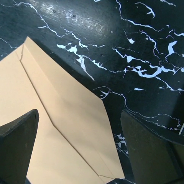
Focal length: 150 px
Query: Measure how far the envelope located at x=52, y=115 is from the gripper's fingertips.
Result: 0.065 metres
